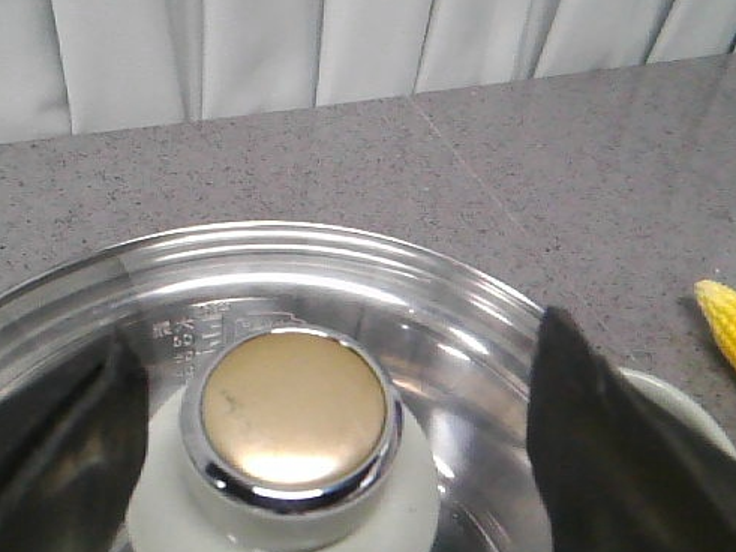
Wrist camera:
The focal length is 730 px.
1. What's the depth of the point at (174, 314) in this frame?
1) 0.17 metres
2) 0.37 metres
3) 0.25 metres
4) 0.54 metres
3
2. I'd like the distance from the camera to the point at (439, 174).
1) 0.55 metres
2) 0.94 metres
1
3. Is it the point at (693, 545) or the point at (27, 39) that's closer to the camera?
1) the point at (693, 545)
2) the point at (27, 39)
1
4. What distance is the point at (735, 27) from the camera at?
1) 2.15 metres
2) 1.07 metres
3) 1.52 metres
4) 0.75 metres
4
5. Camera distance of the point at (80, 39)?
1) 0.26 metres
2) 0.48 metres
2
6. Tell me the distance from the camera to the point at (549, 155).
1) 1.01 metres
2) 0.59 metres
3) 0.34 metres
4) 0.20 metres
2
